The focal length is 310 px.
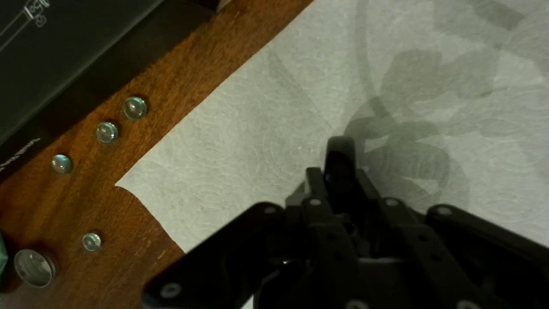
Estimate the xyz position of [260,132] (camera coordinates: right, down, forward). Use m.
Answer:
(-0.012, -0.018, 0.240)

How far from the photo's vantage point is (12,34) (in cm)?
18.4

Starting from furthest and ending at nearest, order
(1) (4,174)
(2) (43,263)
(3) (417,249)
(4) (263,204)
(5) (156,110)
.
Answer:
(2) (43,263) → (1) (4,174) → (5) (156,110) → (4) (263,204) → (3) (417,249)

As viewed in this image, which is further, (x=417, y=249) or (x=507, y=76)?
(x=507, y=76)

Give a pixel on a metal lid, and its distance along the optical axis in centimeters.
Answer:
(34, 268), 31.8 centimeters

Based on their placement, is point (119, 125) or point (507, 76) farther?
point (119, 125)

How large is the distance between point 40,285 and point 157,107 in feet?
0.772

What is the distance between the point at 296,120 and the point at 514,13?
149mm

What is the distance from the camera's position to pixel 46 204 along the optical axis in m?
0.300

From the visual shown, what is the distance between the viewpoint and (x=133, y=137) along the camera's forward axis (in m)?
0.262

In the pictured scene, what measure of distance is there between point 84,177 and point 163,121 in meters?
0.098

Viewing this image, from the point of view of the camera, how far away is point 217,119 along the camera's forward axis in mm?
244

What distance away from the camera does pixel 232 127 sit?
0.799 ft

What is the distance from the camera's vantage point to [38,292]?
1.099 ft

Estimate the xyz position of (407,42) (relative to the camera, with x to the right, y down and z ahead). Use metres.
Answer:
(0.086, -0.074, 0.206)

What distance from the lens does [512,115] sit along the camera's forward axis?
0.673 ft

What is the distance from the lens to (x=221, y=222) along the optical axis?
0.268m

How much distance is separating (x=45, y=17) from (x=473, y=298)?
0.233m
